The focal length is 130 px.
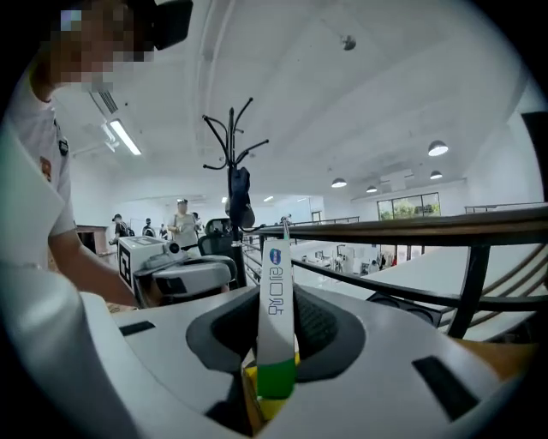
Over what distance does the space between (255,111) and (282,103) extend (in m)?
0.750

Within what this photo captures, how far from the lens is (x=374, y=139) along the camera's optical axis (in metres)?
3.759

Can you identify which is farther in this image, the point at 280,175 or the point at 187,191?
the point at 280,175

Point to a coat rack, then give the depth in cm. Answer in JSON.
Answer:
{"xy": [231, 170], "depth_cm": 66.0}

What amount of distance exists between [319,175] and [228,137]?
6.355m

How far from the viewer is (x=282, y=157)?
5.061m

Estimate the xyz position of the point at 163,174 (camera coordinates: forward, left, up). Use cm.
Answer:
(371.2, 413.2, 176.8)

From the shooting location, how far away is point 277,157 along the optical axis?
16.399 feet

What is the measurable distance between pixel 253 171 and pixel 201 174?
205.3 centimetres

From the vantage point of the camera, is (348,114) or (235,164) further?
(348,114)

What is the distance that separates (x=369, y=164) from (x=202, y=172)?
7818 mm

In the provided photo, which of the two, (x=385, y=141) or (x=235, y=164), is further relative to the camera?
(x=385, y=141)

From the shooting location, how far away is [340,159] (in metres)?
5.272

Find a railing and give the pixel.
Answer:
(429, 228)

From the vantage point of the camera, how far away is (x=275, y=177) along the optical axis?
17.625 feet

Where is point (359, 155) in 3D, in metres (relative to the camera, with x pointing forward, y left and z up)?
(4.931, -3.809, 3.057)

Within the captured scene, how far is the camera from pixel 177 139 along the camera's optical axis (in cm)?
303.3

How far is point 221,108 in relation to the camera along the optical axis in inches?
98.95

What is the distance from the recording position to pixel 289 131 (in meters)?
3.687

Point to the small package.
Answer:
(276,283)
